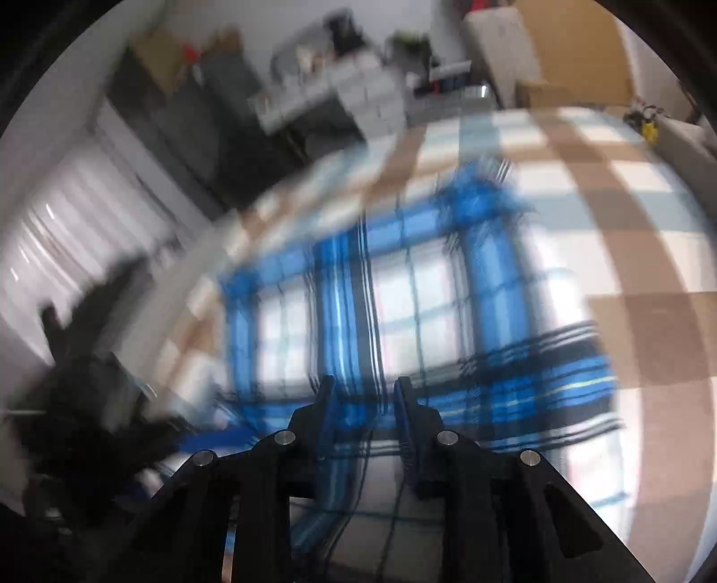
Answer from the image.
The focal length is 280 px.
Comparing the surface at (x=324, y=79) with the surface at (x=368, y=137), the nearer to the camera is the surface at (x=324, y=79).
Seen from the camera, the surface at (x=225, y=192) lies at a depth of 6.8ft.
Seen from the camera, the surface at (x=392, y=91) lies at a depth of 3.9ft.
